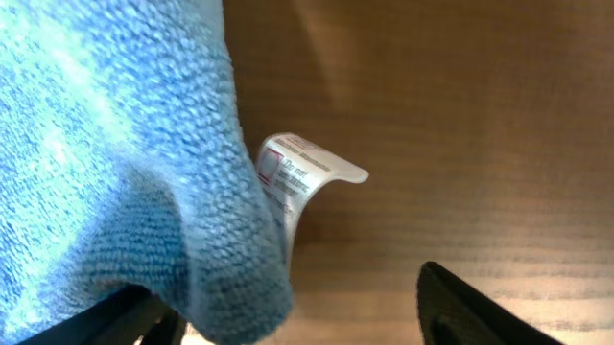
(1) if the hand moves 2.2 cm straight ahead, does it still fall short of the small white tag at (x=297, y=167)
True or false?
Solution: false
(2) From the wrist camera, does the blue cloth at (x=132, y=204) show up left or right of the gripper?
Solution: Left, judging by the image.
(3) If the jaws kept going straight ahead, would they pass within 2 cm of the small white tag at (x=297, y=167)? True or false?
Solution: false
